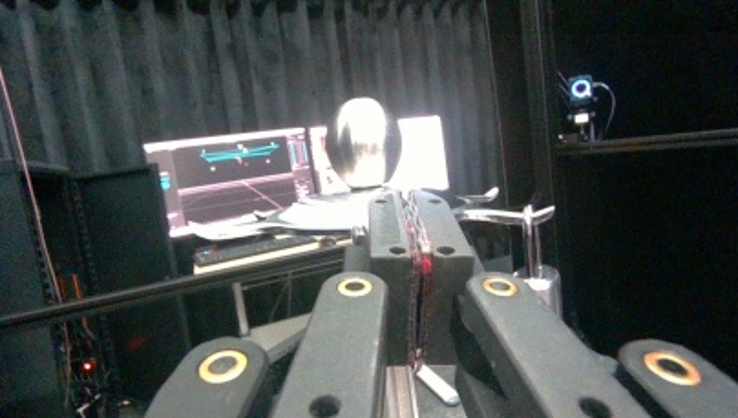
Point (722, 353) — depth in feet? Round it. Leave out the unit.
4
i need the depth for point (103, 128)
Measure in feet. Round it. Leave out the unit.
6
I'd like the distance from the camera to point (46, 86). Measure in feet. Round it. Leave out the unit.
5
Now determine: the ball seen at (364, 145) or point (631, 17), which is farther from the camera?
point (631, 17)
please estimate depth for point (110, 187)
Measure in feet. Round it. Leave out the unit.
5
